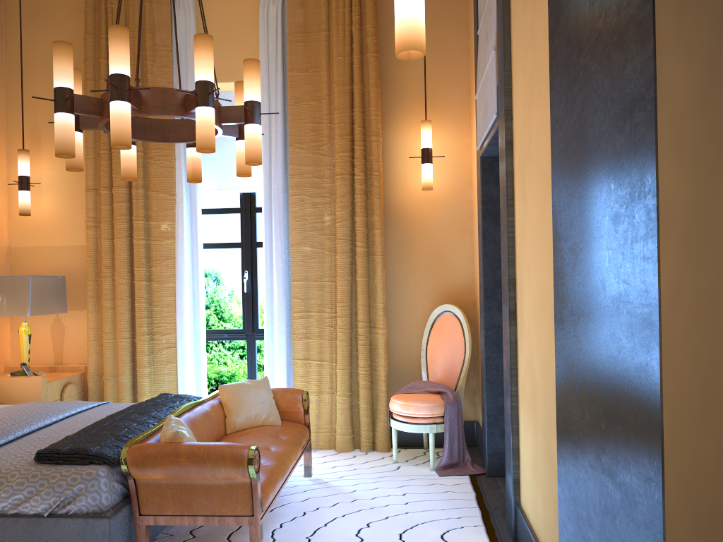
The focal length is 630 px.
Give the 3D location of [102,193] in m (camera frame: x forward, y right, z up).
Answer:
(5.01, -2.07, 0.72)

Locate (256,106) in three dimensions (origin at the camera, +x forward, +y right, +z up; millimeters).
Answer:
(3191, -534, 904)

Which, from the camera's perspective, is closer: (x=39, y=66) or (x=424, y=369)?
(x=424, y=369)

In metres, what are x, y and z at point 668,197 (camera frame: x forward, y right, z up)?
(0.76, 0.37, 0.11)

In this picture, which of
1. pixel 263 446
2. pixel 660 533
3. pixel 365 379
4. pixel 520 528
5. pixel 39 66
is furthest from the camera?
pixel 39 66

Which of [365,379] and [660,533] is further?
[365,379]

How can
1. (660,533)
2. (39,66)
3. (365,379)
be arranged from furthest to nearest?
(39,66) → (365,379) → (660,533)

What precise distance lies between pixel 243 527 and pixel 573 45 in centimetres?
303

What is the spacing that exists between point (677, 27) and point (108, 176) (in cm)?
496

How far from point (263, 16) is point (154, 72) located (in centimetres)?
98

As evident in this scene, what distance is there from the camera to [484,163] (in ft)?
13.8

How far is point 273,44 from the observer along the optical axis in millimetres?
5004

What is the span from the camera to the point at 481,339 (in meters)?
4.37

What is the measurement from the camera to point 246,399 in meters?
4.05

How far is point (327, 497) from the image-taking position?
3859 millimetres

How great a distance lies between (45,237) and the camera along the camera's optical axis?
5279mm

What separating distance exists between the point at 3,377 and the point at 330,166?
114 inches

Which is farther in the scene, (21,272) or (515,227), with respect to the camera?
(21,272)

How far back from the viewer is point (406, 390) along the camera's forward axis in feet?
15.2

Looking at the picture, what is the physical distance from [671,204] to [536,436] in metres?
2.13

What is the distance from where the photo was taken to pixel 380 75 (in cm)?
507

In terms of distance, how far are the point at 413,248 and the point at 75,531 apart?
3176 millimetres

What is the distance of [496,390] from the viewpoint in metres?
4.21
